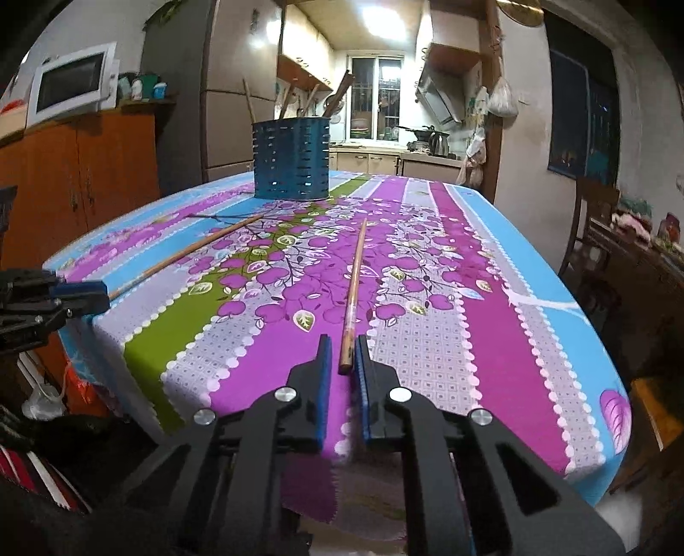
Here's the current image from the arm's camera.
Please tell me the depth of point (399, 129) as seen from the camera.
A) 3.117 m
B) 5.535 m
A
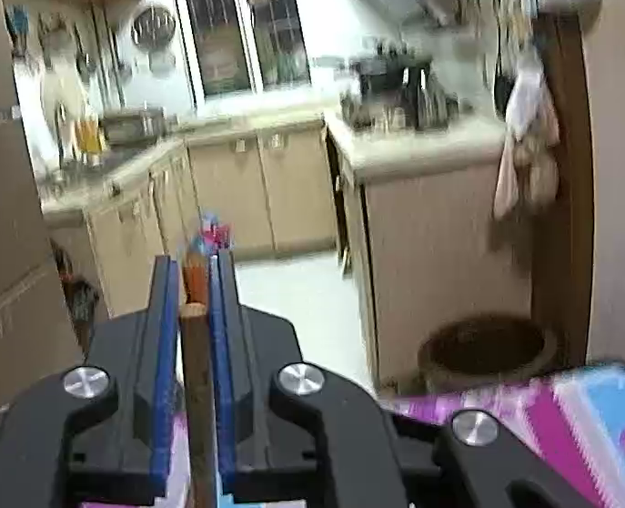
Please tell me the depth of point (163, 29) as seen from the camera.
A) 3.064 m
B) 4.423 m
A
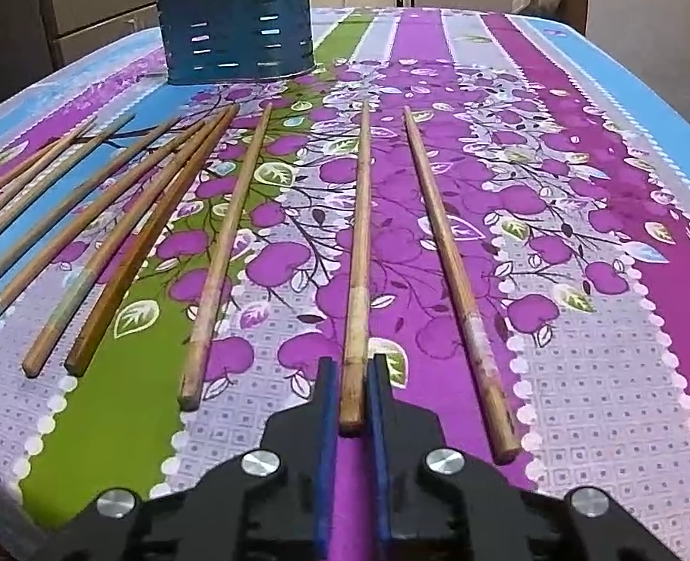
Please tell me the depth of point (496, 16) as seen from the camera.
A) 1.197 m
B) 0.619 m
B
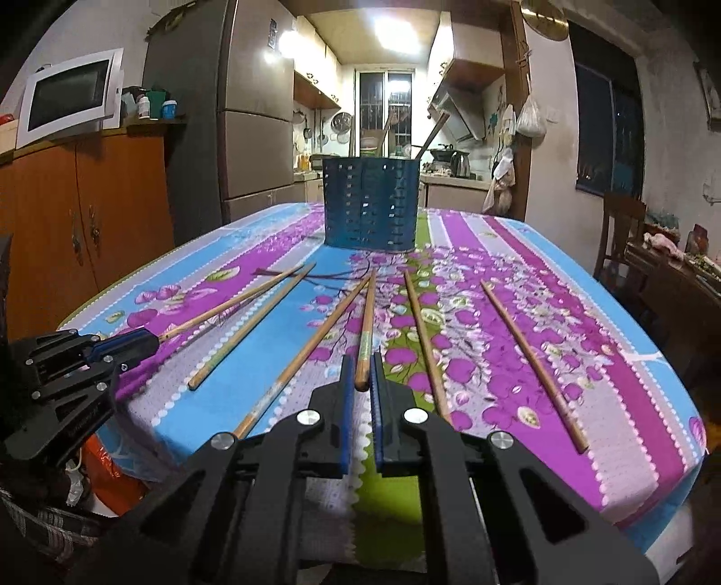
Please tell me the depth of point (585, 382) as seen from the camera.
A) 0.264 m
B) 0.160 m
B
